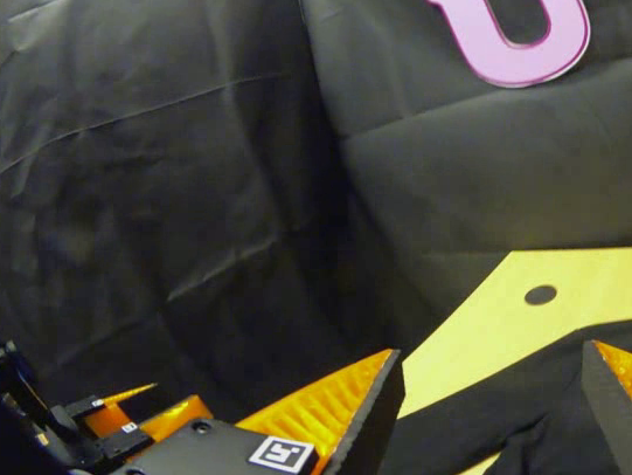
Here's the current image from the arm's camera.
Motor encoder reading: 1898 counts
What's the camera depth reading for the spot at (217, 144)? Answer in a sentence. The spot at (217, 144) has a depth from the camera of 881mm.
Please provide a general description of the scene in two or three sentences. The view shows creased black fabric filling most of the background, with a curved pink piece near the top and a flat, angular yellow piece bearing a dark round spot towards the right. The gripper's orange and black fingers enter from the lower edge and the right side.
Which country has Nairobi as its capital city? Kenya
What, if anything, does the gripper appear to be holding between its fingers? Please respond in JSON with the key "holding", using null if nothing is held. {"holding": null}
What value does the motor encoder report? 1898 counts
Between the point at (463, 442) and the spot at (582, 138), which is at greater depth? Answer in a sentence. Checking the point at (463, 442) against the spot at (582, 138), the farther from the camera turns out to be the spot at (582, 138).
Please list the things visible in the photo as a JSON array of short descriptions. ["creased black fabric", "curved pink piece", "flat yellow piece with a dark round spot", "orange and black gripper fingers", "black and white square marker"]
